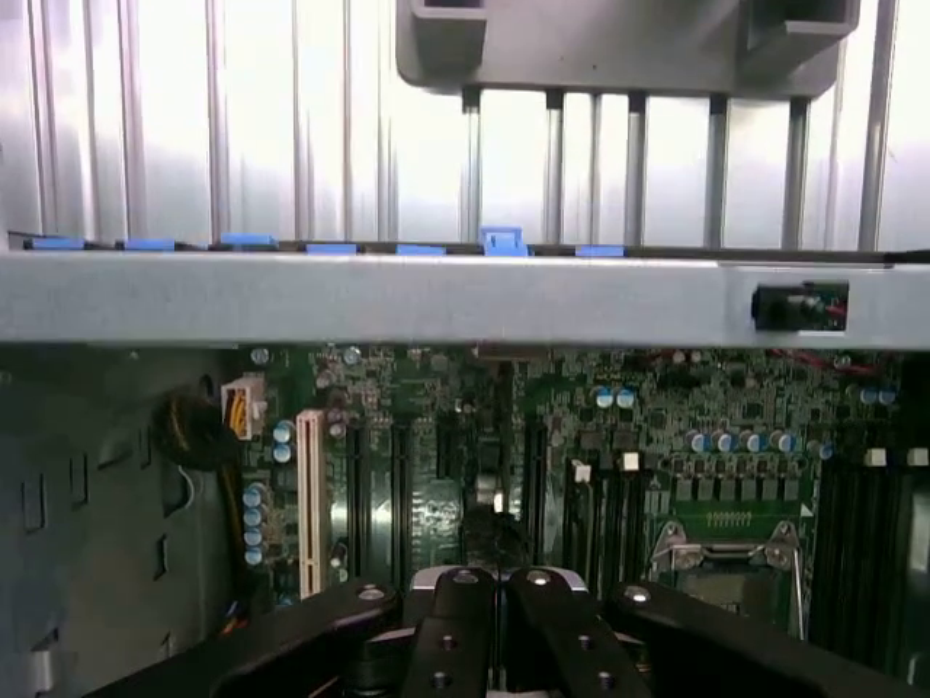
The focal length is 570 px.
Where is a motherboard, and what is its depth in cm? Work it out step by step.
Pixel: (666, 466)
Endpoints: (243, 477), (819, 493)
Size in the image = sqrt((819 - 243)**2 + (493 - 477)**2) = 576 px
True size ~ 27.3 cm
Depth = focal length * true size / size in the image = 570 * 27.3 / 576 = 27.0 cm
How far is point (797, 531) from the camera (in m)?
0.275
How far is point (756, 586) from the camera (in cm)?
27.5
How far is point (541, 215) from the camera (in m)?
0.275
